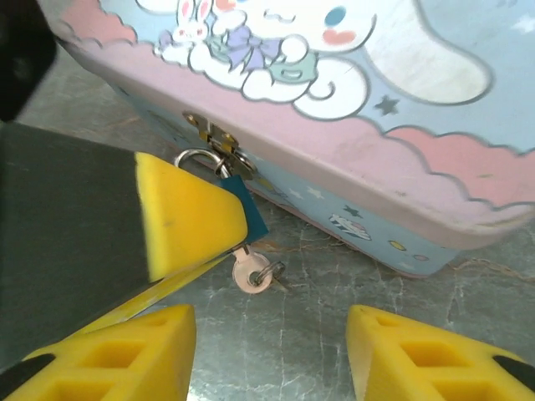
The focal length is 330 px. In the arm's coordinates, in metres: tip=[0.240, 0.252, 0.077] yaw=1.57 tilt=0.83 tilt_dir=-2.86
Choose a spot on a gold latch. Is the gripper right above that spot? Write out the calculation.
Gold latch: pixel (212, 134)
Going straight down, the gripper lands at: (311, 317)
Error right in the image ~ -0.020 m
Error up in the image ~ 0.061 m
Image right, in the arm's axes = (cos(yaw), sin(yaw)) = (cos(1.57), sin(1.57)) = (0.001, 1.000)
Image up, in the arm's axes = (-sin(yaw), cos(yaw)) = (-1.000, 0.001)
Move = error right * image right + error up * image up = -0.020 * (0.001, 1.000) + 0.061 * (-1.000, 0.001) = (-0.061, -0.020) m
Goal = tip + move = (0.240, 0.252) + (-0.061, -0.020) = (0.179, 0.232) m
Length of the move = sqrt((-0.061)**2 + (-0.020)**2) = 0.064 m
Lined up (within 0.02 m)? 0.064 >= 0.02, so no
